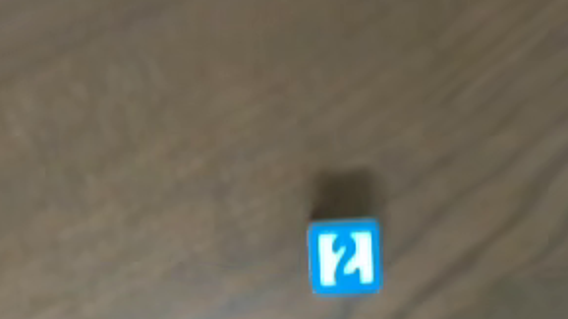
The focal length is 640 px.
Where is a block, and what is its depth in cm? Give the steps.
Pixel: (342, 241)
Edge pixels: (342, 221), (347, 294)
Span in pixels = √((347 − 342)² + (294 − 221)²) = 73 px
True span ≈ 3.1 cm
Depth = focal length × true span ÷ span in pixels = 640 × 3.1 ÷ 73 = 27.2 cm
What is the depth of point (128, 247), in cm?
30.5
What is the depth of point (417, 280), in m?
0.302
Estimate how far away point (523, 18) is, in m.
0.293
